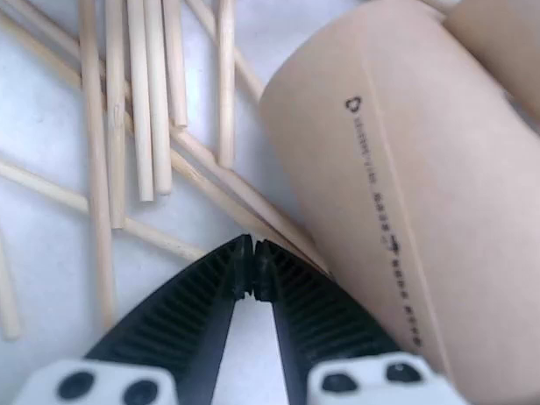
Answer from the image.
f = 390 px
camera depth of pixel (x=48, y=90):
15 cm
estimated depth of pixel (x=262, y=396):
14 cm
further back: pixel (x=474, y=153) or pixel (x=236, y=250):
pixel (x=236, y=250)
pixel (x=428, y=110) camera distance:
9 cm
